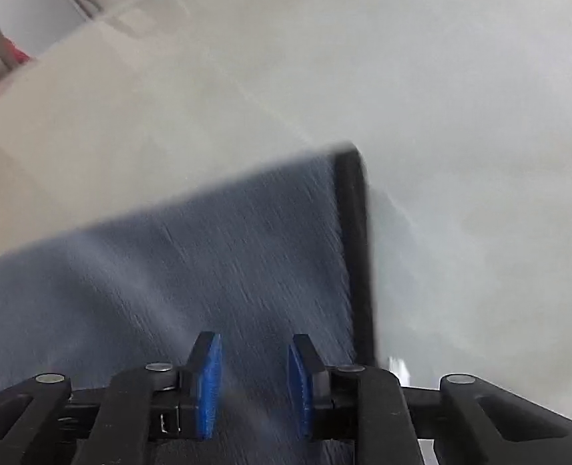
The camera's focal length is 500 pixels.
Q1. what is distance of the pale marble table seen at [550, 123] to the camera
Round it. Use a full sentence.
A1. The pale marble table seen at [550, 123] appears at a camera distance of 20 cm.

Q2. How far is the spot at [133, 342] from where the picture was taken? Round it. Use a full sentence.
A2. The distance from the camera to the spot at [133, 342] is 20 cm.

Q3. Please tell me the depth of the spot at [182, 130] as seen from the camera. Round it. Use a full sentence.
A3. The spot at [182, 130] lies at roughly 32 cm from the camera.

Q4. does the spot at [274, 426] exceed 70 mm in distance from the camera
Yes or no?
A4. yes

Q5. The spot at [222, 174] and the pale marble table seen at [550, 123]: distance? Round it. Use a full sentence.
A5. The estimated distance from the pale marble table seen at [550, 123] to the spot at [222, 174] is 17 cm.

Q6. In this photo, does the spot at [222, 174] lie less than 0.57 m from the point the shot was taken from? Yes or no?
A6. yes

